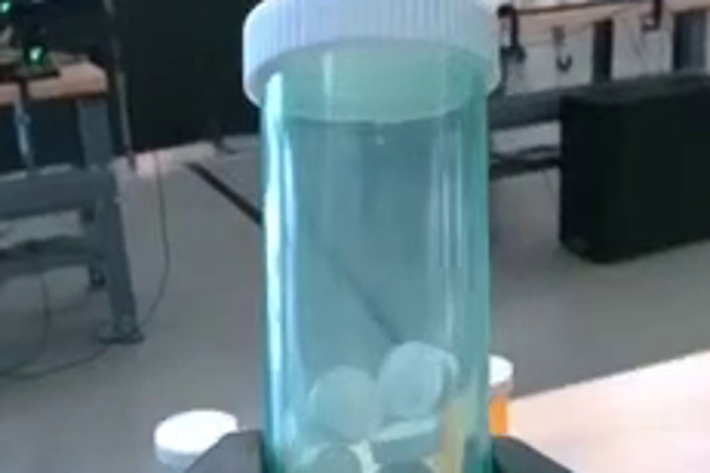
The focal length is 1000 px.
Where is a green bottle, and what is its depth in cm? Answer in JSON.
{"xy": [376, 336], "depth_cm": 9.8}
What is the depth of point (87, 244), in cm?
336.8
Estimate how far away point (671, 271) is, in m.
3.160
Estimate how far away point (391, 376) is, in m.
0.098
